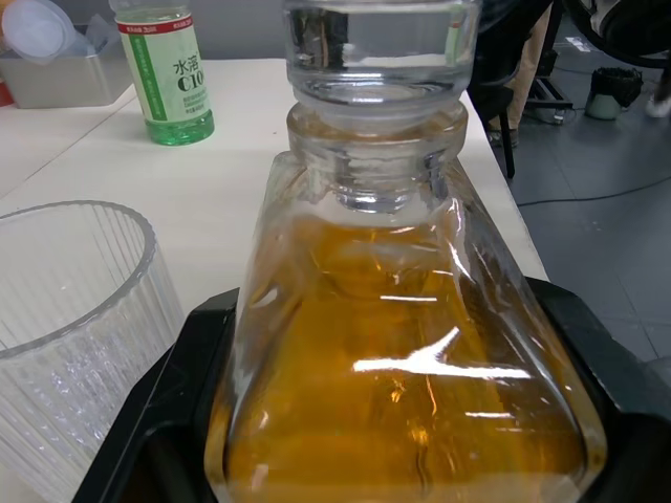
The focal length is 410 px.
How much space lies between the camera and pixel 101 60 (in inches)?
17.69

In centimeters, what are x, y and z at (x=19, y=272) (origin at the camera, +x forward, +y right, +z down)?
(13.4, -10.3, 0.8)

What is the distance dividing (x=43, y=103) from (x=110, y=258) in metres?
0.427

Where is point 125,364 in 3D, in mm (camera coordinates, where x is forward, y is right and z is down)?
(110, -56, 31)

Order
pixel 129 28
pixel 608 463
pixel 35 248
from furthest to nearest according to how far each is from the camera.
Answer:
pixel 129 28, pixel 35 248, pixel 608 463

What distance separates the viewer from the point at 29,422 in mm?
102

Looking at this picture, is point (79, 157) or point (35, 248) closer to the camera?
point (35, 248)

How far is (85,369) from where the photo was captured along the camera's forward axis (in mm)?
101

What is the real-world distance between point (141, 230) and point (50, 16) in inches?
17.05

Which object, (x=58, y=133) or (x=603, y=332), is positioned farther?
(x=58, y=133)

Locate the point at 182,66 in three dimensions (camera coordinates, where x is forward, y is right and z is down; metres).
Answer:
(0.348, -0.128, -0.156)

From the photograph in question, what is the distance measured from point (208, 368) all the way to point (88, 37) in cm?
65.4

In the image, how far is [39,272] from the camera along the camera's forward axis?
138 mm

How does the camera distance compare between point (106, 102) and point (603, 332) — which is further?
point (106, 102)

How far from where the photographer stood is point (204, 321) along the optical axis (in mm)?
71

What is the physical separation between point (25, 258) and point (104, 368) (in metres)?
0.060

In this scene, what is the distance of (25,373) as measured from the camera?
0.092m

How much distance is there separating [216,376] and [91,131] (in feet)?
1.430

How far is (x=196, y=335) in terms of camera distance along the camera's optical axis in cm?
6.8

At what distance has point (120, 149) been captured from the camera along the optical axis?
0.378 metres

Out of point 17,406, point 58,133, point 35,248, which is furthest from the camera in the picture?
point 58,133

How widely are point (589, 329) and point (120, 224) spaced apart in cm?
13.4

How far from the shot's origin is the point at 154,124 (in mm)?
370
